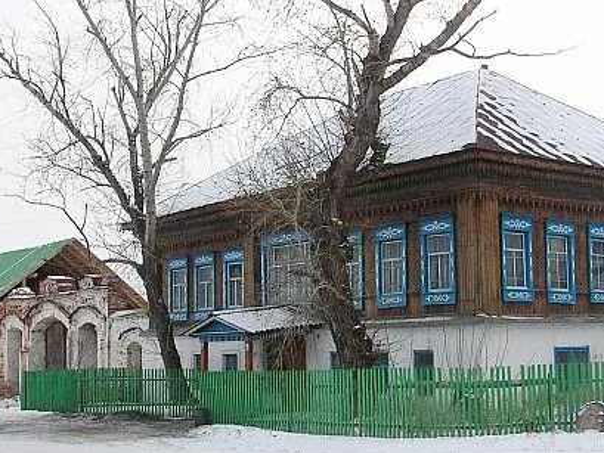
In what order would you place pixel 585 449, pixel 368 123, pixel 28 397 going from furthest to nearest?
pixel 28 397
pixel 368 123
pixel 585 449

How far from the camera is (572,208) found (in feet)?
95.7

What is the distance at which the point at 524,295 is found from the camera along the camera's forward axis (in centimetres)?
2769

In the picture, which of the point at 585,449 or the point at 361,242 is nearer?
the point at 585,449

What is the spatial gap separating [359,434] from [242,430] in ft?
10.0

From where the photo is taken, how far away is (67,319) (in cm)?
4227

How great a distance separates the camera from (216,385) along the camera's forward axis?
25742mm

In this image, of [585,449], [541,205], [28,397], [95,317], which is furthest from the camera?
[95,317]

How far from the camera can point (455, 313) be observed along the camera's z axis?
89.0ft

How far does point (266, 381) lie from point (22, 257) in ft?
88.8

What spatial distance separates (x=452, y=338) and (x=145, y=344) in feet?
56.4

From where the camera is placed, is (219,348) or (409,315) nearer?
(409,315)

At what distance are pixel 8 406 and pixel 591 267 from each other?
19.9 m

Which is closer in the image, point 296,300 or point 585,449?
point 585,449

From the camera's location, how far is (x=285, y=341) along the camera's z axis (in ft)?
99.3

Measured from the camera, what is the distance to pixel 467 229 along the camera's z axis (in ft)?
89.1

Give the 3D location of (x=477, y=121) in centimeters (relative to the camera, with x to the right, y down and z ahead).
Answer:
(444, -265, 2849)

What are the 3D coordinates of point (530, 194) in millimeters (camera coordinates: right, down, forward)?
(5688, -807, 28041)

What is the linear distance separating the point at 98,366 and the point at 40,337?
2.93m

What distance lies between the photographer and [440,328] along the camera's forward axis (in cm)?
2742

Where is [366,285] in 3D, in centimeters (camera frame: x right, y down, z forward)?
(175, 159, 3035)

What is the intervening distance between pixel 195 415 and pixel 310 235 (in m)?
5.06

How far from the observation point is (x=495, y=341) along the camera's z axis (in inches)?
1056
